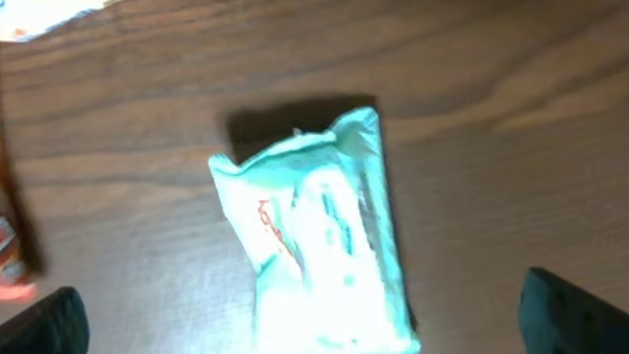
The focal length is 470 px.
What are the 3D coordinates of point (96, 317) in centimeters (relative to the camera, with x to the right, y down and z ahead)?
(-11.5, 7.3, 24.5)

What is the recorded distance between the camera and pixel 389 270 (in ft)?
0.718

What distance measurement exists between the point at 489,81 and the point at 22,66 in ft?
0.745

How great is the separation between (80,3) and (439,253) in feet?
0.679

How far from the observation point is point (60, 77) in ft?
0.722

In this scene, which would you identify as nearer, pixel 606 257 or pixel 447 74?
pixel 447 74

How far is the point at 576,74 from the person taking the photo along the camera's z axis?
0.230m

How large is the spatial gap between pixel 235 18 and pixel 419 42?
0.089 meters

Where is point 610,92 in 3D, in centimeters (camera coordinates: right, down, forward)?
(14.4, -4.1, 23.2)

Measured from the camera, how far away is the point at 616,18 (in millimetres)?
225

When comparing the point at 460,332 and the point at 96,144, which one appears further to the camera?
the point at 460,332

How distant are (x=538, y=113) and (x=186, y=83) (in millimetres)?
172

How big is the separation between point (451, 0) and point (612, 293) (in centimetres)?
17.1

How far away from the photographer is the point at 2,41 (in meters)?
0.215

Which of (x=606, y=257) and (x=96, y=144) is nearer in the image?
(x=96, y=144)

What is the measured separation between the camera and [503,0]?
0.728ft

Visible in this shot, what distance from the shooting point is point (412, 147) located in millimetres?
234

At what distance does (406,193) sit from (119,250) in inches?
5.84

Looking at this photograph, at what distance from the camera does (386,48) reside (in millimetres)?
224

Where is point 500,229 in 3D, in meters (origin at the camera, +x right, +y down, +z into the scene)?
(0.093, 0.026, 0.244)

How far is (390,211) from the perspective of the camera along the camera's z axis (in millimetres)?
239
